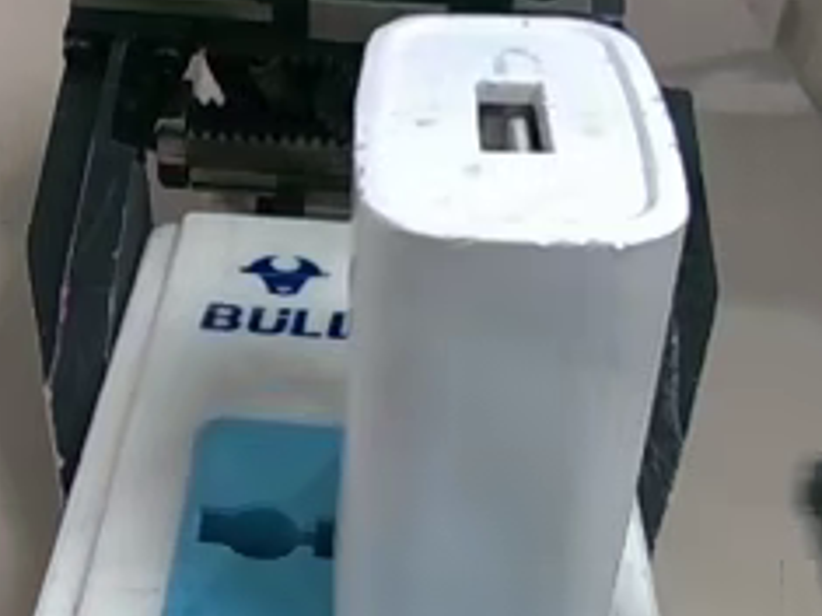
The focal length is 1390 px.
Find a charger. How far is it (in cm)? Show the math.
Location: (501, 355)
Endpoints: (346, 355), (657, 371)
Span in pixels = √((657 - 346)² + (371 - 355)²) = 311 px
Real span ≈ 2.3 cm
Distance = focal length · real span / span in pixels = 1390 · 2.3 / 311 = 10.3 cm
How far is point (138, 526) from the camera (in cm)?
13.9
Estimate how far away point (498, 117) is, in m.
0.116
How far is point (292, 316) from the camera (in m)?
0.169
